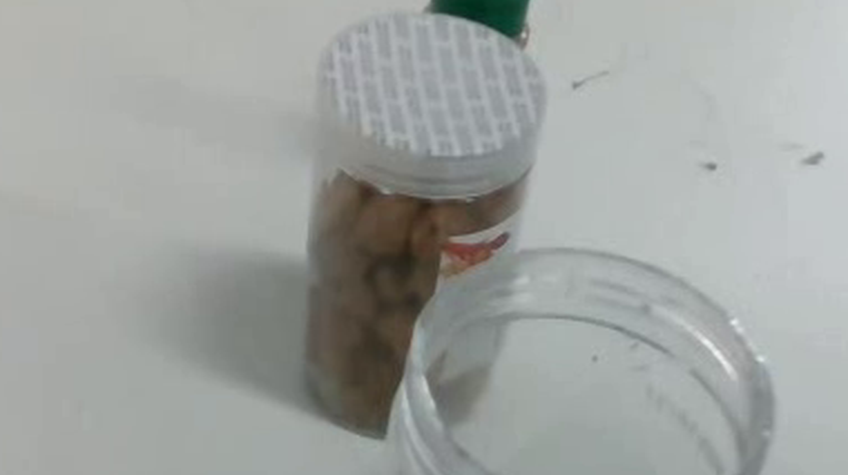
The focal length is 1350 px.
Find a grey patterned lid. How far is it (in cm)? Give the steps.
Pixel: (434, 101)
Opposite edges: (320, 104), (543, 104)
Apparent size = 543 - 320 = 223 px
Real size ≈ 6.1 cm
Distance = focal length · real size / apparent size = 1350 · 6.1 / 223 = 36.9 cm
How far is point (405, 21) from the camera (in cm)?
39.2
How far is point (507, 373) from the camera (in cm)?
25.0
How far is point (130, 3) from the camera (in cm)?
58.9
